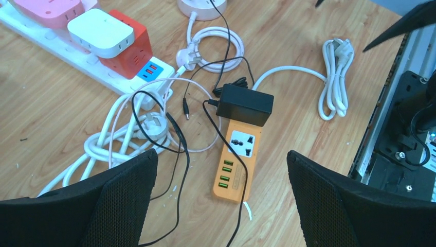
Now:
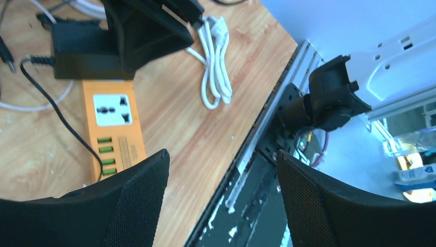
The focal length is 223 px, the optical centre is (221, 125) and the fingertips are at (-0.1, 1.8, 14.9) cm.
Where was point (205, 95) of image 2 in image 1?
[321, 109]
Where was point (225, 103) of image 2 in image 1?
[340, 116]
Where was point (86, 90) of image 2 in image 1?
[230, 126]
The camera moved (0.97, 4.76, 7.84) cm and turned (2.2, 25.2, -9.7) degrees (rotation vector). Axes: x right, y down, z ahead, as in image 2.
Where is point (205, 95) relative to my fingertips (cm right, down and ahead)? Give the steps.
In image 1: (321, 109)
Lens distortion: small
Without the rotation = (321, 109) rotated by (-2.2, -25.2, 9.7) degrees = (218, 126)
Parallax in y = 126 − 95 = 31 px
Pixels from centre = 126 − 125 = 1 px
Depth = (focal length × move down − pixels from centre × move ahead) ÷ parallax = (223 × 4.76 − 1 × 7.84) ÷ 31 = (1061.48 − 7.84) ÷ 31 = 1053.64 ÷ 31 = 34.0 cm
Right of the camera = (x − centre x) × depth ÷ focal length = (205 − 221) × 34.0 ÷ 223 = -2.4 cm
Down from the camera = (y − centre y) × depth ÷ focal length = (95 − 125) × 34.0 ÷ 223 = -4.6 cm
Offset = (right, down, depth) − fingertips = (-2.4, -4.6, 34.0) − (-0.1, 1.8, 14.9) = (-2.3, -6.4, 19.1) cm
Between the fingers? no
